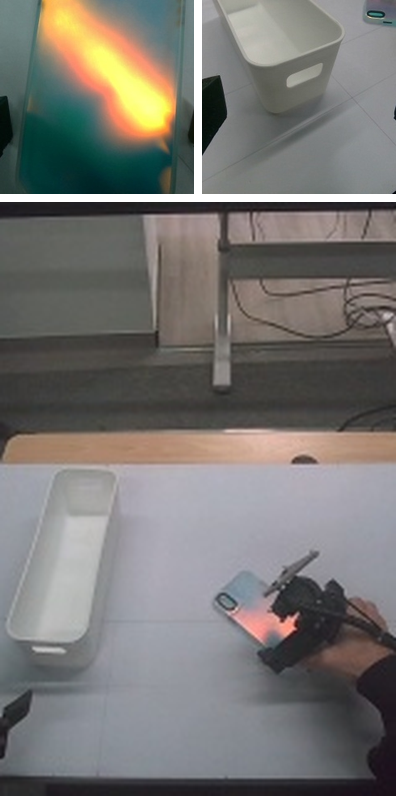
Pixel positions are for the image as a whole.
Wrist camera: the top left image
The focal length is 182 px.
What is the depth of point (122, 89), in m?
0.088
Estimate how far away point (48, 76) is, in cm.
9.7
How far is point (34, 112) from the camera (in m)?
0.088
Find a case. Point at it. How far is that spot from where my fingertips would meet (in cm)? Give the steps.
Where the fingertips would meet: pixel (97, 104), depth ≈ 11.2 cm
Case: pixel (102, 97), depth ≈ 8.7 cm
Forward = object depth - fingertip depth = 8.7 - 11.2 = -2.5 cm
Right of the fingertips ≈ 0.1 cm
Down from the fingertips ≈ -0.5 cm
Distance = √(forward² + right² + down²) = √((-2.5)² + 0.1² + (-0.5)²) = 2.6 cm
